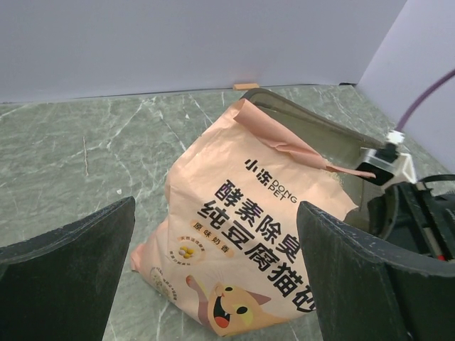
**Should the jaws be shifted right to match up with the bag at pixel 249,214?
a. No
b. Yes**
b.

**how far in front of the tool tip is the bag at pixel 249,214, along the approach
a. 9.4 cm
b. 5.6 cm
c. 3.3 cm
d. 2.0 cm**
b.

